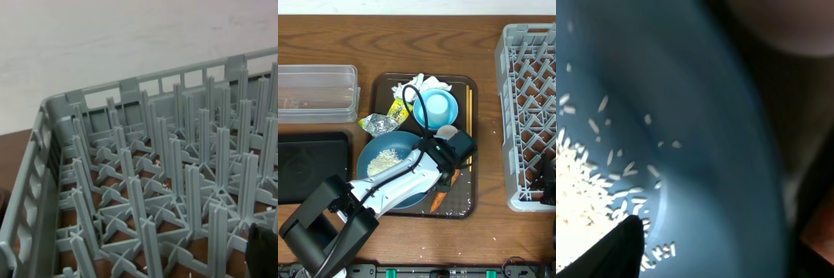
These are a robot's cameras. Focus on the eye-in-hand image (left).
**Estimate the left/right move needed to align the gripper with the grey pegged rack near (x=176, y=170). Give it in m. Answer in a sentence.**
The left/right gap between the gripper fingers and the grey pegged rack near (x=176, y=170) measures 0.078 m right.

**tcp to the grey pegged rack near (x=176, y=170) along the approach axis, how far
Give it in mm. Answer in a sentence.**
Only counting the approach direction, the grey pegged rack near (x=176, y=170) is forward of the fingertip plane by 197 mm.

